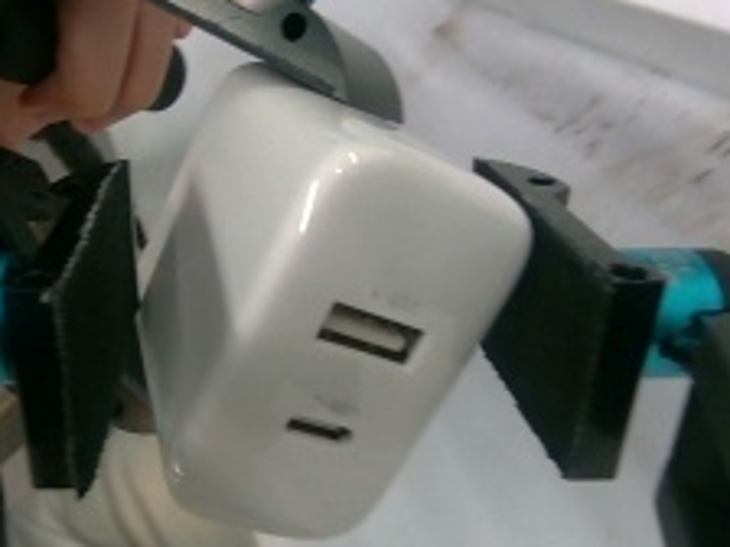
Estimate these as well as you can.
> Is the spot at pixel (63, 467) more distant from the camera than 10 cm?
nope
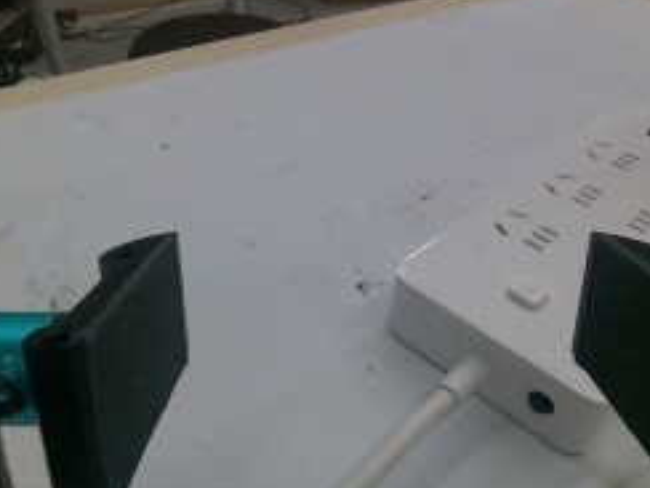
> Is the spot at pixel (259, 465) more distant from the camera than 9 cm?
yep
